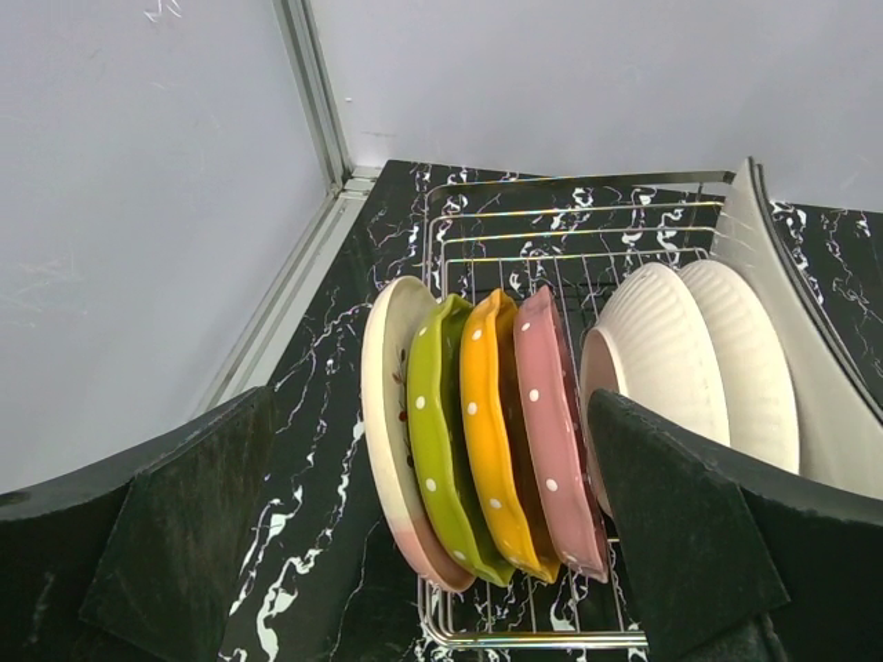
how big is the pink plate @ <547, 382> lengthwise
Approximately 167 mm
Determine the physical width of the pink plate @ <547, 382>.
Approximately 27 mm
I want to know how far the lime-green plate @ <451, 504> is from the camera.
Approximately 283 mm
